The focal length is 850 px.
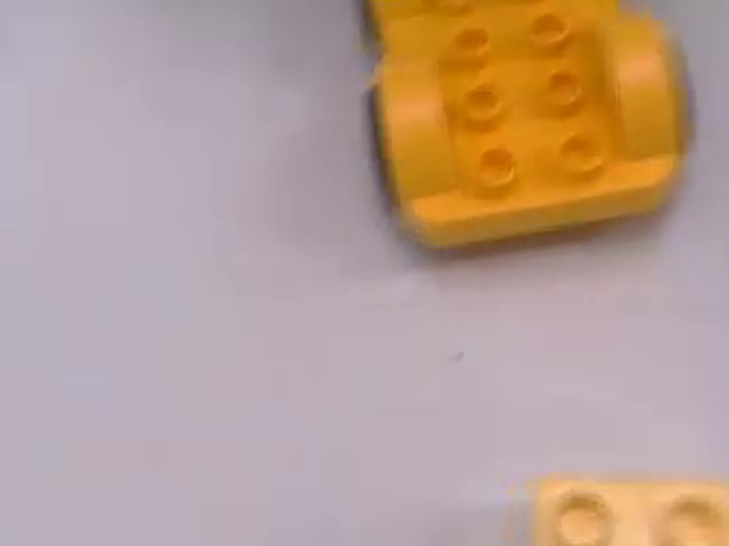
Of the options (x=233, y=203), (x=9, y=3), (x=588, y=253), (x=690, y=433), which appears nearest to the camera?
(x=690, y=433)

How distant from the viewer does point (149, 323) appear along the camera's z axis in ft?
0.606

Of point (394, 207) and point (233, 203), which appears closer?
point (394, 207)

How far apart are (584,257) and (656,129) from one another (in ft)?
0.102

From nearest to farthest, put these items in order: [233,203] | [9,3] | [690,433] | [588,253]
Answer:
[690,433] → [588,253] → [233,203] → [9,3]

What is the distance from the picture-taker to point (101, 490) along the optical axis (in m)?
0.169

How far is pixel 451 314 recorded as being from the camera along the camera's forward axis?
17.2 centimetres

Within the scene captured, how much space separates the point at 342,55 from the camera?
0.691ft

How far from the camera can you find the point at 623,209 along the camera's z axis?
0.161 meters

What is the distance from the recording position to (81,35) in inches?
9.12

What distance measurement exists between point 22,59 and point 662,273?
0.175 meters

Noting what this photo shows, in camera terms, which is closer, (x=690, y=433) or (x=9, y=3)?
(x=690, y=433)

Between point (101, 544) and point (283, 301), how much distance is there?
5.9 centimetres

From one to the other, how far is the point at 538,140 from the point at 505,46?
2.5 cm

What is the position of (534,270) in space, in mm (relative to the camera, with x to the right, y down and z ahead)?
(35, -1, 174)

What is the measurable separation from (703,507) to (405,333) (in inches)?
2.61

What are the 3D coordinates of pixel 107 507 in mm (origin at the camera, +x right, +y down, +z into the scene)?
(-49, 45, 167)

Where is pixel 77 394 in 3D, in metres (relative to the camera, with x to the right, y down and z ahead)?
(-0.060, 0.025, 0.180)

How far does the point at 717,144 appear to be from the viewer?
0.179m

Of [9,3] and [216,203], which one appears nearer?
[216,203]

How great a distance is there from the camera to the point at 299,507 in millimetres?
160

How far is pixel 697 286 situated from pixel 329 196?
80mm

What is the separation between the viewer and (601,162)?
15.5 cm
